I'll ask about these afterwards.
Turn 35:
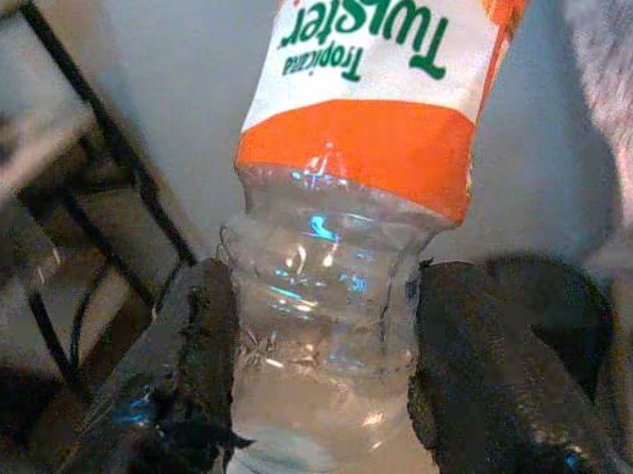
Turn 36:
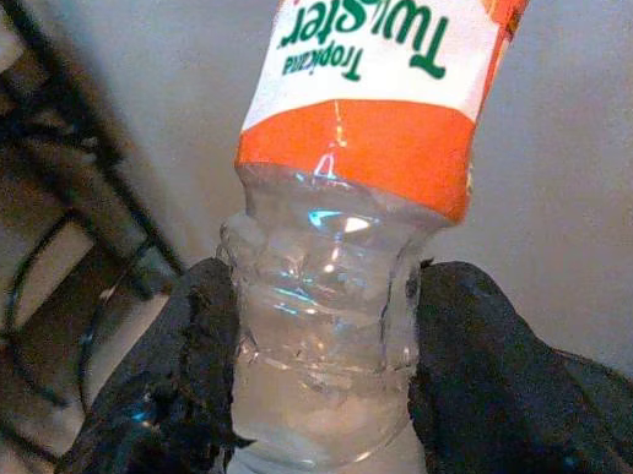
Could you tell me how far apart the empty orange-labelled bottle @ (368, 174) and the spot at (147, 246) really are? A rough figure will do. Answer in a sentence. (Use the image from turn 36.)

As the crow flies, the empty orange-labelled bottle @ (368, 174) to the spot at (147, 246) is 861 mm.

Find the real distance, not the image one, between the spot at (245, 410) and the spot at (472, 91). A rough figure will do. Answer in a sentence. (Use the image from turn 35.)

Going straight from the spot at (245, 410) to the spot at (472, 91) covers 68 mm.

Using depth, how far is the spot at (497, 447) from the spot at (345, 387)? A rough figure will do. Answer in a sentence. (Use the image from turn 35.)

The actual distance between the spot at (497, 447) and the spot at (345, 387) is close to 30 mm.

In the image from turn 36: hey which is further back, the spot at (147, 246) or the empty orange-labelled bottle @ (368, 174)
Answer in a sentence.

Of the spot at (147, 246) and the empty orange-labelled bottle @ (368, 174), the camera is farther from the spot at (147, 246).

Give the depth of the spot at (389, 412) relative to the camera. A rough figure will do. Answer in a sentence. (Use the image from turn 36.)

The range from the camera to the spot at (389, 412) is 89 mm.

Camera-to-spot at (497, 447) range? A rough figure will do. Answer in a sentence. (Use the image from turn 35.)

Along the camera's viewing axis, the spot at (497, 447) is 65 mm out.

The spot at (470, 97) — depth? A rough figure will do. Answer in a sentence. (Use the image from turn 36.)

The spot at (470, 97) sits 74 mm from the camera.

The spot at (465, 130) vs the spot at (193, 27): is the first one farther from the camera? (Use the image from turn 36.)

No

